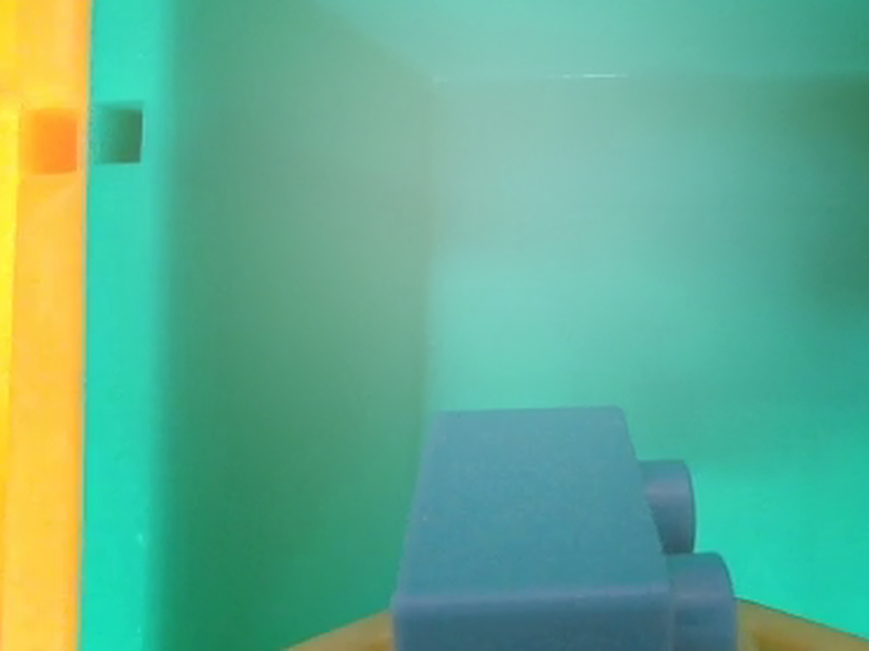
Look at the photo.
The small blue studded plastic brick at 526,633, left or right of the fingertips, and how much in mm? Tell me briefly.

Just about 4 millimetres to the left.

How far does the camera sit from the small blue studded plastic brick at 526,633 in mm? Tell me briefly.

Around 61 millimetres.

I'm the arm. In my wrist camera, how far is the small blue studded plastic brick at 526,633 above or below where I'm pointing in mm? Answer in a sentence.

Offset is 25 millimetres up.

